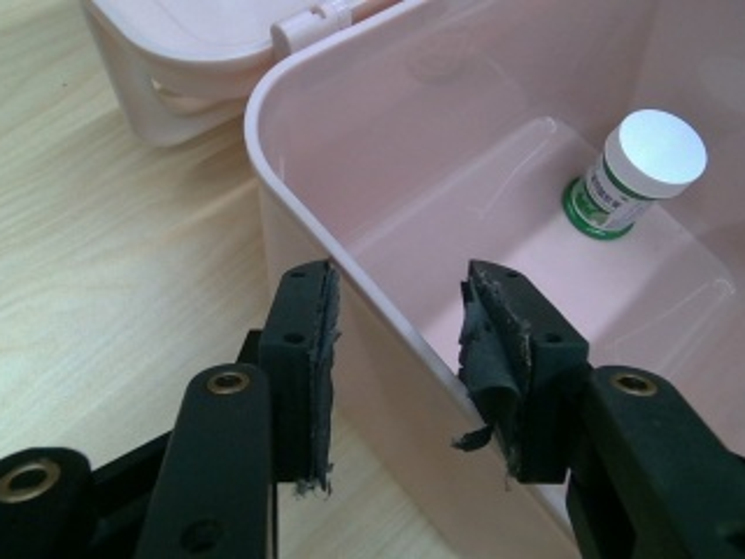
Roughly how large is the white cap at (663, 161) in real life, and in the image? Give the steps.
True size ≈ 3.9 cm
Edges: (623, 121), (687, 185)
Apparent size = √((687 − 623)² + (185 − 121)²) = 91 px
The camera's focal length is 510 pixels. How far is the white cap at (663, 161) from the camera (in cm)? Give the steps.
Distance from the camera = focal length × true size / apparent size = 510 × 3.9 / 91 = 21.9 cm
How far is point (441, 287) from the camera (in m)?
0.24
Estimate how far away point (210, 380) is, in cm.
7.0
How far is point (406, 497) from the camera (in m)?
0.20
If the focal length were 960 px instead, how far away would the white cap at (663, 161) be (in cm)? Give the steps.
Distance from the camera = focal length × true size / apparent size = 960 × 3.9 / 91 = 41.1 cm
